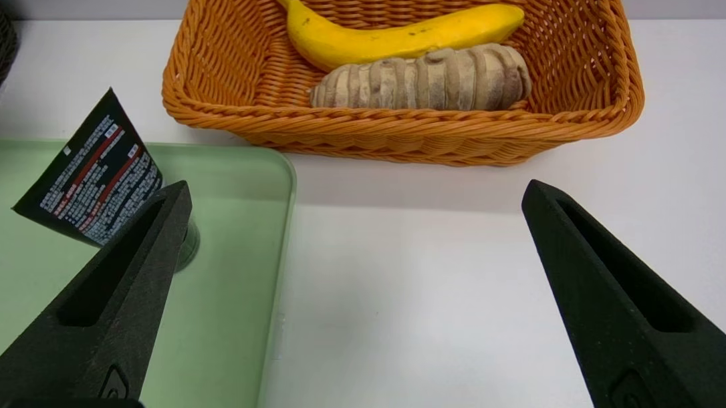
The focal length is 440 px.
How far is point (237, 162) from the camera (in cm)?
35.4
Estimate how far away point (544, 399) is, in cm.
26.0
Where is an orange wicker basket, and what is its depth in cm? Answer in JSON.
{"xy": [401, 130], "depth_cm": 25.6}
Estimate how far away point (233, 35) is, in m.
0.356
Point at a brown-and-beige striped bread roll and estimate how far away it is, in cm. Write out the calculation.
Pixel: (428, 80)
Endpoints: (325, 76), (529, 76)
Size in pixels = 529 - 325 = 204 px
True size: about 13.6 cm
Distance from the camera = focal length * true size / size in pixels = 440 * 13.6 / 204 = 29.3 cm
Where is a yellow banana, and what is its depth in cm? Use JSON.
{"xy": [401, 37], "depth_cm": 33.6}
